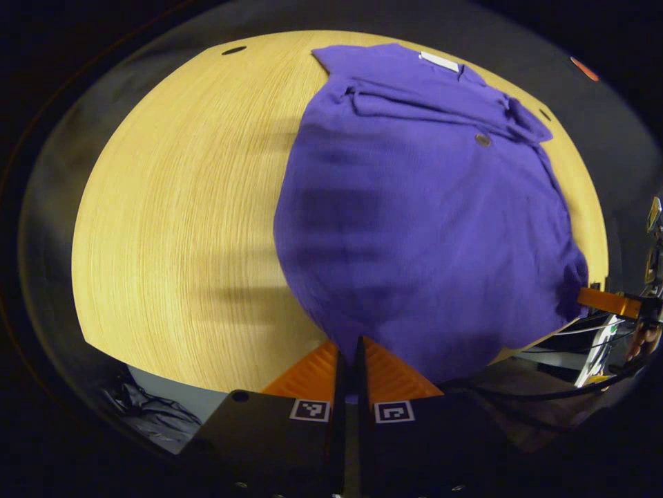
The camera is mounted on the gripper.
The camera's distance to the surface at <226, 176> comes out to 7 in.
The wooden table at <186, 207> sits 6 in from the camera.
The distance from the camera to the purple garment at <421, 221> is 6 in.
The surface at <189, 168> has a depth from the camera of 7 in.
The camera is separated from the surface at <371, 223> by 6 in.
